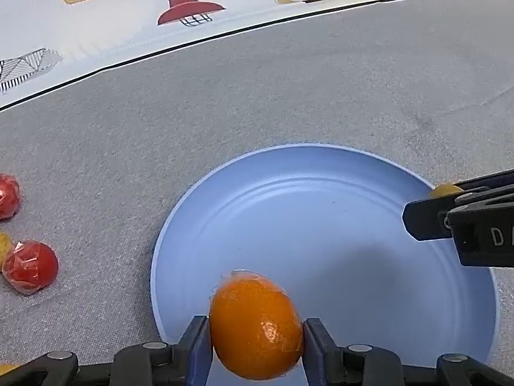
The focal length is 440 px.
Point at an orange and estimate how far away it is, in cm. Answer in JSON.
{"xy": [254, 321], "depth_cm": 14.1}
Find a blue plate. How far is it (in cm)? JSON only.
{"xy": [313, 218], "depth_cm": 28.3}
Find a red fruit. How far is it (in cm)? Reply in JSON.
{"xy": [29, 265], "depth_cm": 22.5}
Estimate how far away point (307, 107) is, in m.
0.358
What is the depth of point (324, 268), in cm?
26.2
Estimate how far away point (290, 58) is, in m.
0.403
